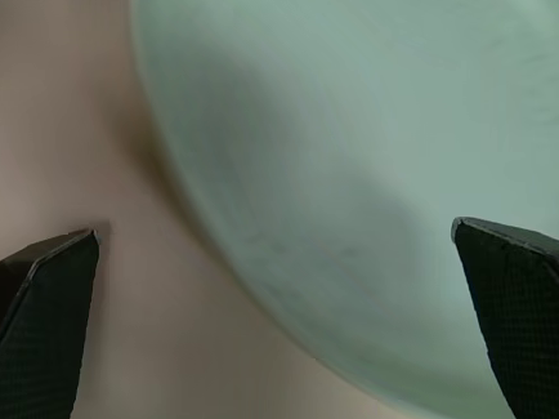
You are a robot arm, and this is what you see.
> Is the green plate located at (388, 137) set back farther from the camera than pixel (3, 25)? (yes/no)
Yes.
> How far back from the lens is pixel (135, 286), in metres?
Depth: 0.104 metres.
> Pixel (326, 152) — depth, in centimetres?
Pixel (326, 152) sits about 13.3 centimetres away.
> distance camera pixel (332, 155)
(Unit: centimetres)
It's 13.4 centimetres away.
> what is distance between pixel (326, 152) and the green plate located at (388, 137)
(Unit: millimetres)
I'd say 24 millimetres.
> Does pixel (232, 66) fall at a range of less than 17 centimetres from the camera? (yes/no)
Yes.
